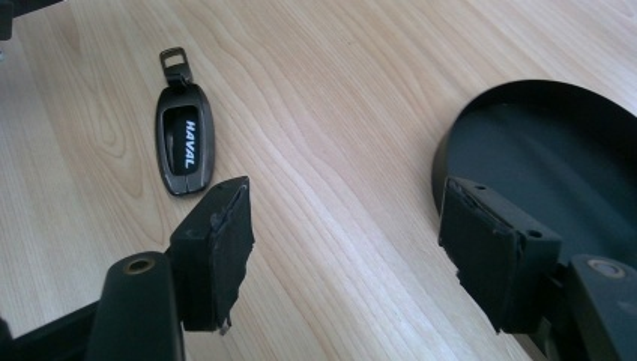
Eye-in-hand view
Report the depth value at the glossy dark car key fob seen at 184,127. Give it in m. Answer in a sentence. The z-distance from the camera to the glossy dark car key fob seen at 184,127 is 0.238 m.
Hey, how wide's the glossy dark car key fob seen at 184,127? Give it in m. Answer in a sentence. The glossy dark car key fob seen at 184,127 measures 0.039 m across.
